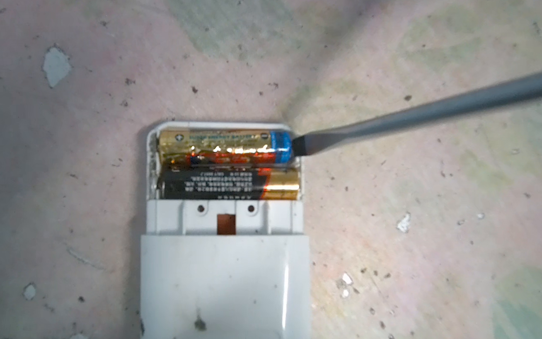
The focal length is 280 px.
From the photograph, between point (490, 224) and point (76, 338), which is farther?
point (490, 224)

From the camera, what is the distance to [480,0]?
13.4 cm

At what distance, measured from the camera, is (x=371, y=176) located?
0.11 m

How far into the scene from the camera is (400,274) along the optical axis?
0.11 m

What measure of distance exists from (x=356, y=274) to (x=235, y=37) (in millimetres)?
94

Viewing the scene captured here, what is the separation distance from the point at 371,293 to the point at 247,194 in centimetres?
6.2

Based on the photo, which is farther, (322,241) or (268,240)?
(322,241)

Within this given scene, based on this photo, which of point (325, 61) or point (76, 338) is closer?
point (76, 338)

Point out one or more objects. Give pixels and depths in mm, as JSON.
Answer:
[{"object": "white remote", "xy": [225, 286], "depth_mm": 79}, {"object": "blue-ended battery", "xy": [225, 144], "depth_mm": 90}]

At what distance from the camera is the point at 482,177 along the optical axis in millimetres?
125

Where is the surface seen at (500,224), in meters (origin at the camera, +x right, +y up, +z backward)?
(0.088, -0.022, -0.125)

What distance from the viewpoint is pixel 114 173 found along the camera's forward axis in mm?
91

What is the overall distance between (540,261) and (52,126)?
19.2cm

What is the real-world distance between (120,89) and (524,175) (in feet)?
0.52

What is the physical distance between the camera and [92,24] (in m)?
0.10

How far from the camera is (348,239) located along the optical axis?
109mm

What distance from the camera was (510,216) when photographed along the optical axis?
0.413 feet

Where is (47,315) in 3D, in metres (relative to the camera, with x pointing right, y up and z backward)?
(-0.077, -0.047, -0.080)
